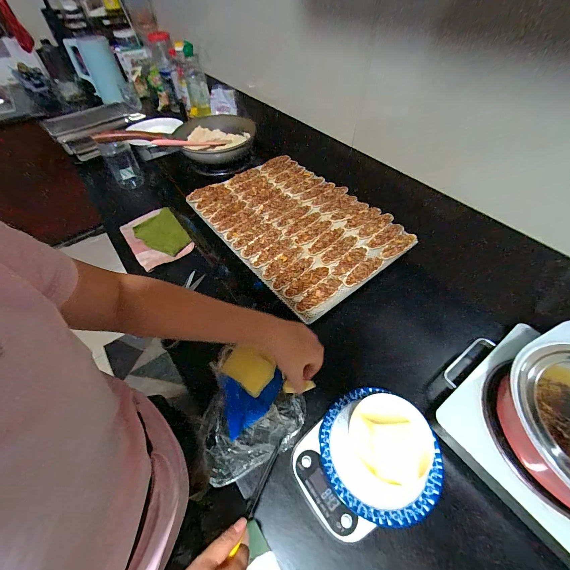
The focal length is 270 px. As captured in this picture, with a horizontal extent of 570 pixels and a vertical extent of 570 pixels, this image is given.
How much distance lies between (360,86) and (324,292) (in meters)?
0.429

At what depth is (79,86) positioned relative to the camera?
1.609m

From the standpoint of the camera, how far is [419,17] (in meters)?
0.336

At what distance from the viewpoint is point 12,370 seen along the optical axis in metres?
0.174

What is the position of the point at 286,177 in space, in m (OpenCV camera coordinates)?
(0.003, -0.284, 0.709)

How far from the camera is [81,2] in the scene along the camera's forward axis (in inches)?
58.27

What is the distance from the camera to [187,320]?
370mm

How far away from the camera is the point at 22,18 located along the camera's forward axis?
4.854 ft

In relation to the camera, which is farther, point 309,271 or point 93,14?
point 93,14

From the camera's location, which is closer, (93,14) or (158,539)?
(158,539)

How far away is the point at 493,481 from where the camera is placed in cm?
38.6

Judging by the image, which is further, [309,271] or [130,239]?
[130,239]

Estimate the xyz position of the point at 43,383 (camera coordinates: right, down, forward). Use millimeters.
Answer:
(-170, 69, 189)

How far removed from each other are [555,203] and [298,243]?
47.5 cm

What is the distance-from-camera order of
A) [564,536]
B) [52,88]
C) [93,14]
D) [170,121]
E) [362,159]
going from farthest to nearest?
1. [52,88]
2. [93,14]
3. [170,121]
4. [362,159]
5. [564,536]

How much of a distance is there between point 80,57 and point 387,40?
6.120 ft

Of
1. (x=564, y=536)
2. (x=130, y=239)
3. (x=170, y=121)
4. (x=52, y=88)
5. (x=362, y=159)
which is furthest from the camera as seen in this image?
(x=52, y=88)

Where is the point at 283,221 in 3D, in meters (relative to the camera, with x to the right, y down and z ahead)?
(-0.003, -0.142, 0.604)

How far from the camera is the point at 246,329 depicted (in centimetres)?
37.8

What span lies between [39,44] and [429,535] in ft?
8.711

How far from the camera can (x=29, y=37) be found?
1544 millimetres

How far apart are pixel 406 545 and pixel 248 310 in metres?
0.405

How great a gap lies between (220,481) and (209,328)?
0.252 metres
